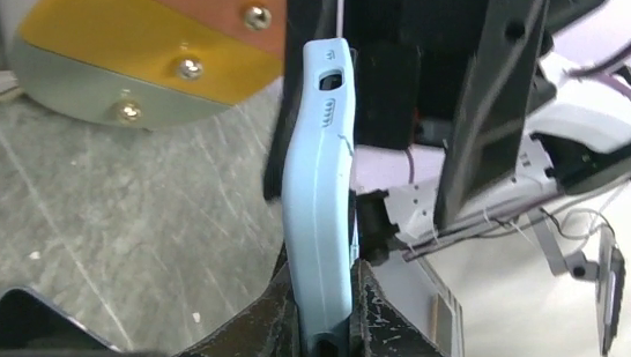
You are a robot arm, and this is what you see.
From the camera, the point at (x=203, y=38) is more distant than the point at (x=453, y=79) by 0.18 m.
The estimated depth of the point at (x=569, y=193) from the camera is 0.54 m.
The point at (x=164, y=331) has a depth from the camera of 0.46 m.
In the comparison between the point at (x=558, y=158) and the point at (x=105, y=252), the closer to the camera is the point at (x=105, y=252).
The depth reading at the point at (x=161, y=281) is 0.48 m.
